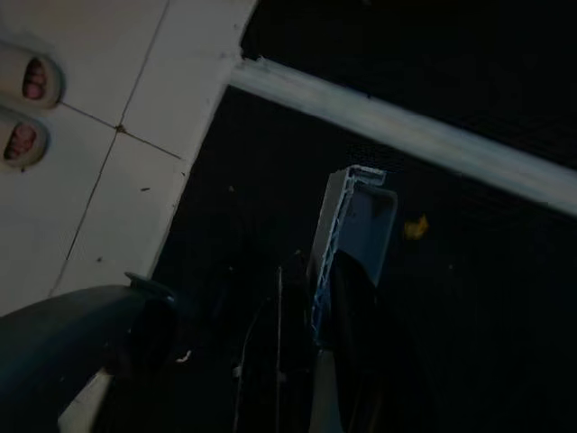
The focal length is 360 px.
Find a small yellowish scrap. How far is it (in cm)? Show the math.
Location: (415, 228)
Edges: (404, 233), (428, 223)
Span in pixels = √((428 - 404)² + (233 - 223)²) = 26 px
Actual span ≈ 4.5 cm
Distance from the camera = focal length · actual span / span in pixels = 360 · 4.5 / 26 = 62.3 cm
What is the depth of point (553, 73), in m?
0.597
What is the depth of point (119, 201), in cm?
76.5
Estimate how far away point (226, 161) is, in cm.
71.2
